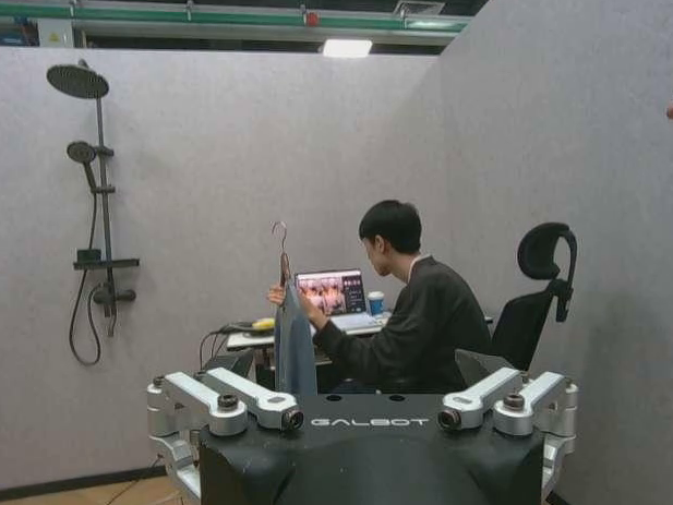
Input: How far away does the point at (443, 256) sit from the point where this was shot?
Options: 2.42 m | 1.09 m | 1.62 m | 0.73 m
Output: 2.42 m
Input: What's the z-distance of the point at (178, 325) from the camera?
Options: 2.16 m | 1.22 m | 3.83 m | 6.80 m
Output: 2.16 m
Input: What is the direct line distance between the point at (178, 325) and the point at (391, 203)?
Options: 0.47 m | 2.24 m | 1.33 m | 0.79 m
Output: 1.33 m
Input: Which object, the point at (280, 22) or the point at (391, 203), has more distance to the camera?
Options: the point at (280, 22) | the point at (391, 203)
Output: the point at (280, 22)
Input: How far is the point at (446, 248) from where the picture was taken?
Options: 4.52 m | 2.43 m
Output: 2.43 m
